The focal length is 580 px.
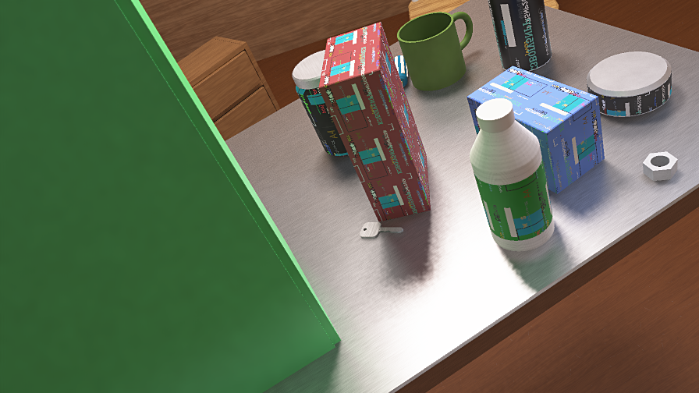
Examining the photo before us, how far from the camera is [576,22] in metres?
0.816

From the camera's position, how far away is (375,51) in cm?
55.5

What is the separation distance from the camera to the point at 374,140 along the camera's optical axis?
0.578 metres

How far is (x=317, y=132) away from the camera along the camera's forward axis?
29.88 inches

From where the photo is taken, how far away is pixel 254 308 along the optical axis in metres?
0.483

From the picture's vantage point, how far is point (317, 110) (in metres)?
0.723

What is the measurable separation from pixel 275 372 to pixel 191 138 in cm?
24.7

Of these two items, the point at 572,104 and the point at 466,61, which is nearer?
the point at 572,104

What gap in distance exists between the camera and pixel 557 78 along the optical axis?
73.4cm

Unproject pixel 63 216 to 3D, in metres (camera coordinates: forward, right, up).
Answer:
(0.380, -0.188, -0.013)

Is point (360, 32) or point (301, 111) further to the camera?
point (301, 111)

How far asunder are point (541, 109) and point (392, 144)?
15.0cm

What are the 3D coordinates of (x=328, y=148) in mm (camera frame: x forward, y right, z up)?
(768, -27, 64)

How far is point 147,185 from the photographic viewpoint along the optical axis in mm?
393

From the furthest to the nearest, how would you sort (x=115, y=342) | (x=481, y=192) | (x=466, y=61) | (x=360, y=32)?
1. (x=466, y=61)
2. (x=360, y=32)
3. (x=481, y=192)
4. (x=115, y=342)

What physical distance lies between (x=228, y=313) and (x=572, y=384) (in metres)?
1.099

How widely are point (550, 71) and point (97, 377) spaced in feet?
2.050

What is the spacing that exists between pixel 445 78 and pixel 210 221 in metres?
0.480

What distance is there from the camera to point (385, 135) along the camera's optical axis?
0.573m

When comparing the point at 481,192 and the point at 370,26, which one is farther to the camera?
the point at 370,26

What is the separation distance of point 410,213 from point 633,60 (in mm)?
303

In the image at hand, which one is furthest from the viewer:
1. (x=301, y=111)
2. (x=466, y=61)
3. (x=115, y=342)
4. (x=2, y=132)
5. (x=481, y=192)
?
(x=301, y=111)

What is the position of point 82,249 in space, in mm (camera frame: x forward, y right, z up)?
(397, -183, -37)
